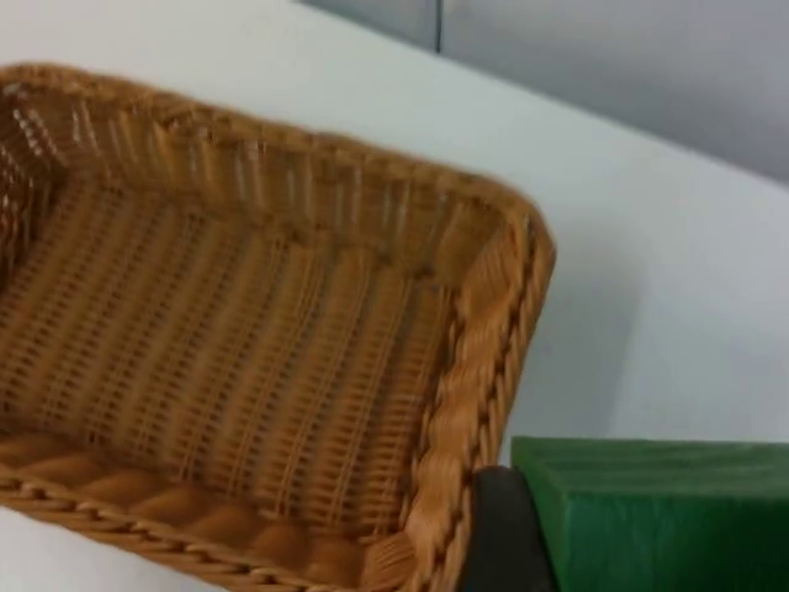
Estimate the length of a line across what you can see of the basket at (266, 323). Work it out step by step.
True size ~ 19.5 cm
Edges: (172, 566), (287, 126)
Size in pixels = sqrt((287 - 172)**2 + (566 - 126)**2) = 455 px
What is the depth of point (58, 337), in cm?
37.3
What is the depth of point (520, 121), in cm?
42.0
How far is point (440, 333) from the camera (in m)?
0.363
